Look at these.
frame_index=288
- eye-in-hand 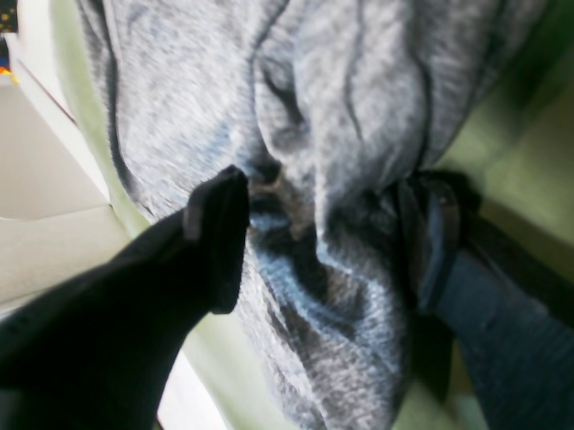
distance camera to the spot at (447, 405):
10.7 centimetres
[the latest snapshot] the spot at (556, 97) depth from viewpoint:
6.2 centimetres
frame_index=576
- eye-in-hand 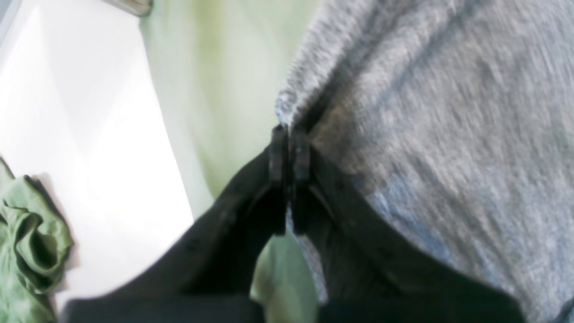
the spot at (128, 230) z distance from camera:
25.8 centimetres
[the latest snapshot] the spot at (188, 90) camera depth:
21.1 centimetres
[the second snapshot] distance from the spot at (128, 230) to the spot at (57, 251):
12.4 centimetres
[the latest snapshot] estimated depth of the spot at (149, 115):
23.4 centimetres
